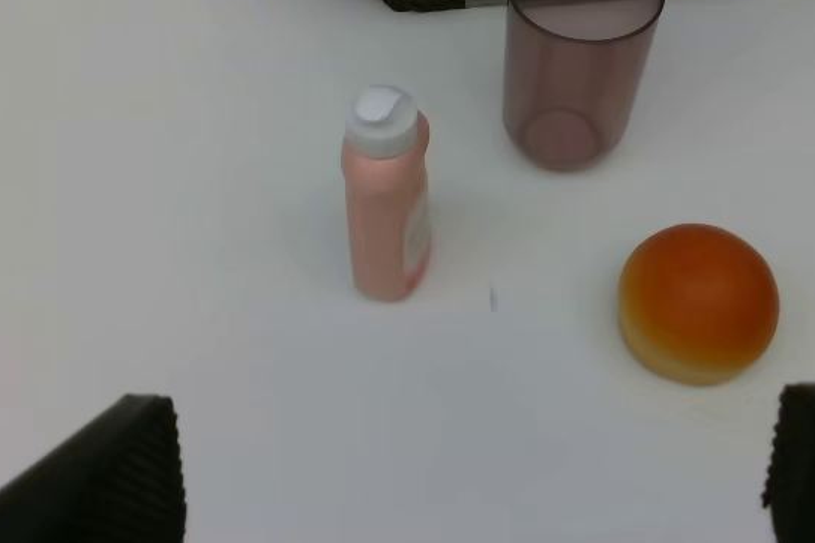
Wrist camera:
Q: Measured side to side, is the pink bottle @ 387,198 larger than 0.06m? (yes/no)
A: no
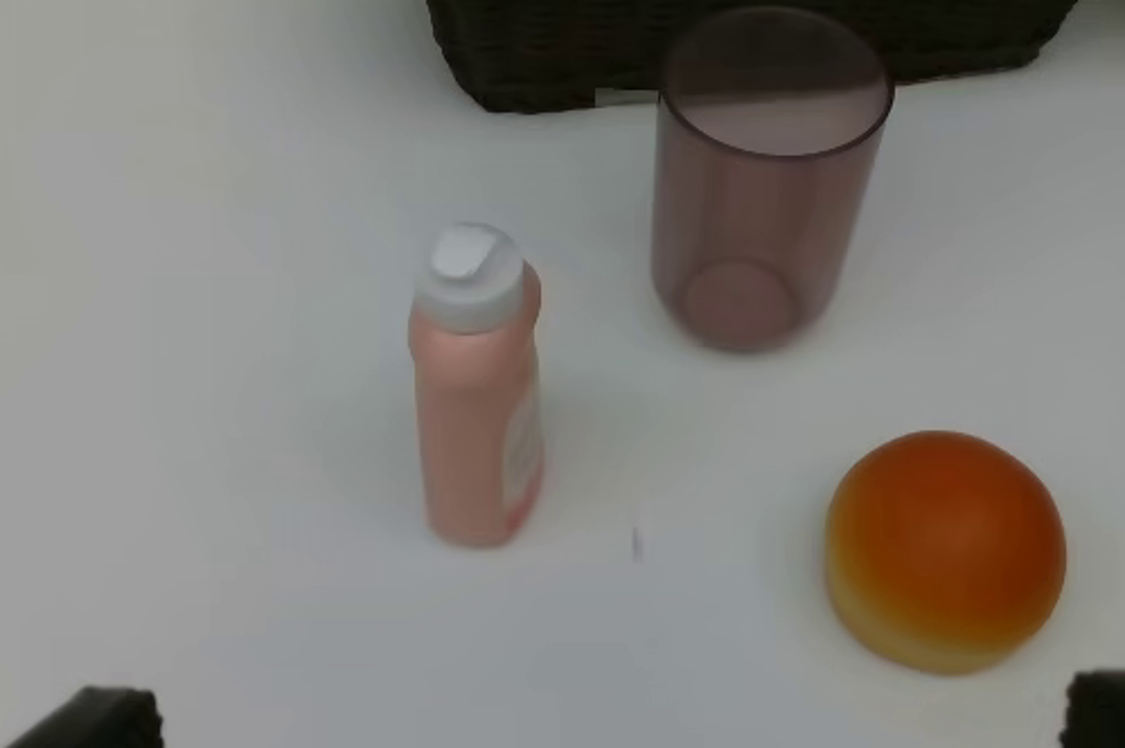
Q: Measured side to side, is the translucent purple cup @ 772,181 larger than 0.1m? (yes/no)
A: no
